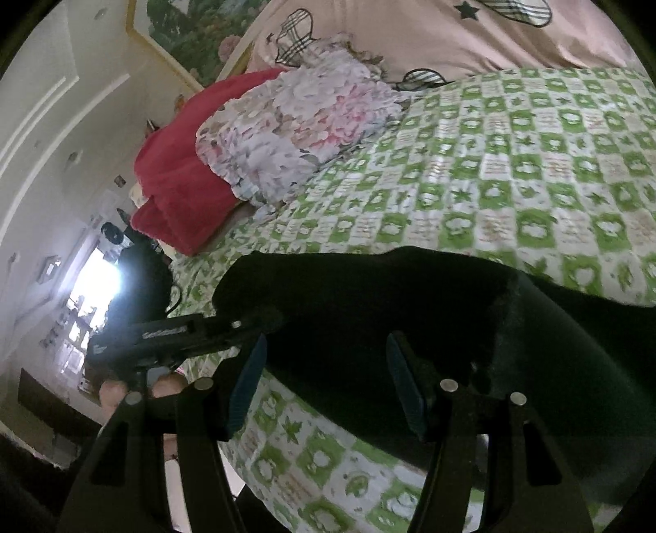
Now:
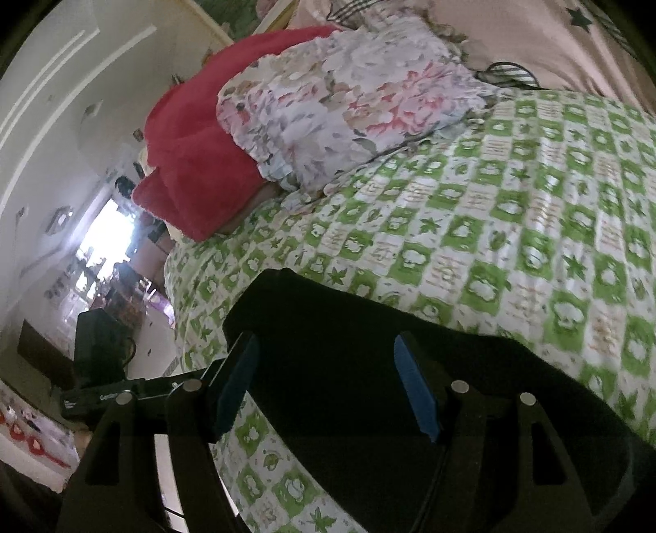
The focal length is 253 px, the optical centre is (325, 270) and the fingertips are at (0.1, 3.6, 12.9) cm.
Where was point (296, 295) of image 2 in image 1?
[261, 264]
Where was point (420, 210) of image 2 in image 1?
[350, 195]
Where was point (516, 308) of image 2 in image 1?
[416, 233]
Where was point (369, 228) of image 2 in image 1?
[315, 216]
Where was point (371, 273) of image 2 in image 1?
[316, 243]
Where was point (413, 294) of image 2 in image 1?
[344, 246]
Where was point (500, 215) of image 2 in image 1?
[404, 181]
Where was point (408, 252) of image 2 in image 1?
[340, 223]
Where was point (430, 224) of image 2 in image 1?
[356, 201]
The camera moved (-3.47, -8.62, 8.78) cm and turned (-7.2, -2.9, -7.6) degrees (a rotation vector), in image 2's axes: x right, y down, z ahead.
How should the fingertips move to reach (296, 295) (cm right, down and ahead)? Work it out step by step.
Match in image 1: (261, 264)
Lens distortion: small
Corrected for the turn = (261, 264) rotated by (7.2, 2.9, 7.6) degrees = (277, 225)
Parallax in y = 225 - 295 = -70 px
Pixels from centre = 225 - 270 = -45 px
Depth = (focal length * move down - pixels from centre * move ahead) / parallax = (253 * (-8.62) - (-45) * 8.78) / (-70) = (-2180.86 - (-395.1)) / (-70) = -1785.76 / (-70) = 25.5 cm
Right of the camera = (x - centre x) * depth / focal length = (296 - 325) * 25.5 / 253 = -2.9 cm
Down from the camera = (y - centre y) * depth / focal length = (295 - 270) * 25.5 / 253 = 2.5 cm
Offset = (right, down, depth) - fingertips = (-2.9, 2.5, 25.5) - (0.1, 3.6, 12.9) = (-3.0, -1.1, 12.6) cm
Between the fingers? no
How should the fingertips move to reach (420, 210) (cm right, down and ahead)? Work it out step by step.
Match in image 1: (350, 195)
Lens distortion: small
Corrected for the turn = (350, 195) rotated by (7.2, 2.9, 7.6) degrees = (377, 163)
Parallax in y = 163 - 210 = -47 px
Pixels from centre = 163 - 270 = -107 px
Depth = (focal length * move down - pixels from centre * move ahead) / parallax = (253 * (-8.62) - (-107) * 8.78) / (-47) = (-2180.86 - (-939.46)) / (-47) = -1241.4 / (-47) = 26.4 cm
Right of the camera: about 10.7 cm
Down from the camera: about -6.7 cm
Offset = (right, down, depth) - fingertips = (10.7, -6.7, 26.4) - (0.1, 3.6, 12.9) = (10.6, -10.3, 13.5) cm
Between the fingers? no
